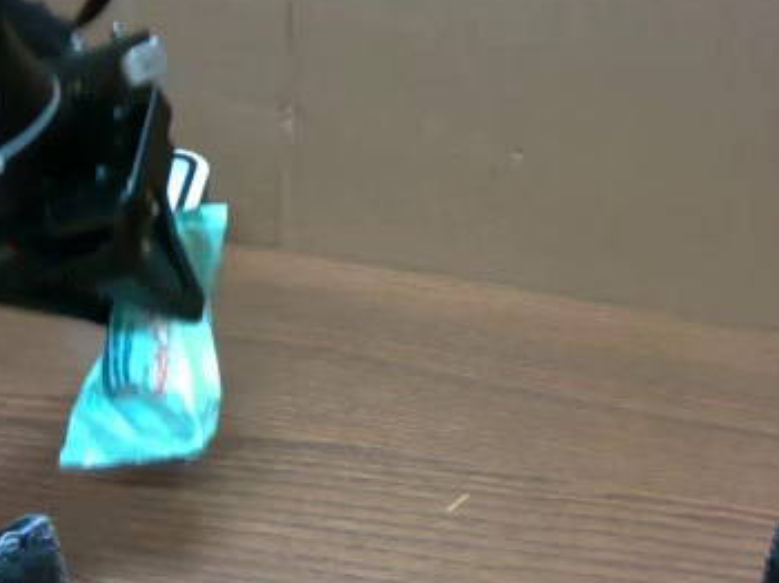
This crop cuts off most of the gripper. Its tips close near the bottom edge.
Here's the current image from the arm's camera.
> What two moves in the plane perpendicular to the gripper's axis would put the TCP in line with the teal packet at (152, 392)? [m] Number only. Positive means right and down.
(-0.113, 0.098)
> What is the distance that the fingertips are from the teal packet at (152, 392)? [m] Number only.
0.245
